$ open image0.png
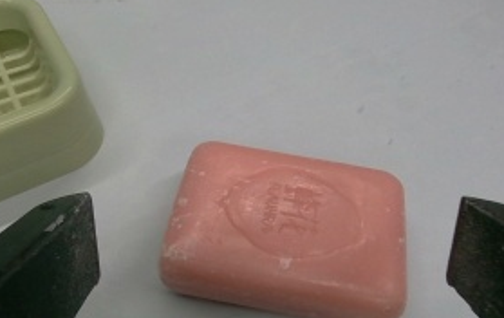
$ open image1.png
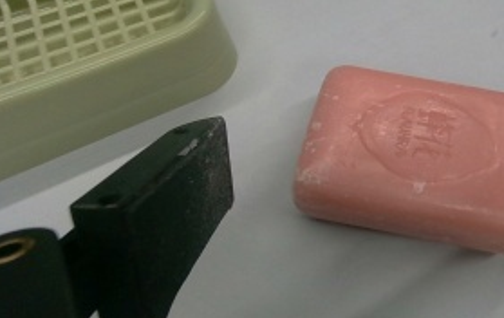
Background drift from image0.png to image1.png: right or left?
right
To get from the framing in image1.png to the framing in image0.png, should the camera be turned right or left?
right
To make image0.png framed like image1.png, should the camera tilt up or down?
down
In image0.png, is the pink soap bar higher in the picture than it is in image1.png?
no
